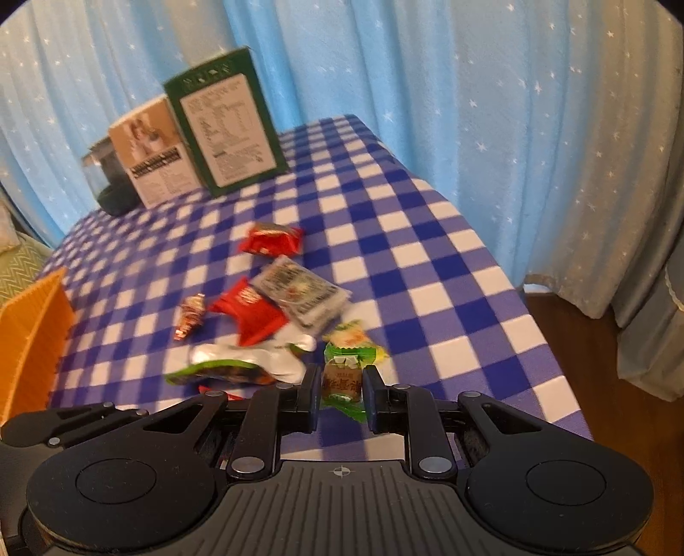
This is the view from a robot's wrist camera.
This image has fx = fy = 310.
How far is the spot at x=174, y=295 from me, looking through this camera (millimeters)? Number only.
321
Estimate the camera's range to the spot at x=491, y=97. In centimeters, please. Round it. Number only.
56
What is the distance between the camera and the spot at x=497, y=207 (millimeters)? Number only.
762
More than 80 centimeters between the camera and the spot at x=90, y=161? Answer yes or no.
no
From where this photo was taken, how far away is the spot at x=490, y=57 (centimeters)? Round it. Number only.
48
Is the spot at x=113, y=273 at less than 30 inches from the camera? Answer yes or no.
yes
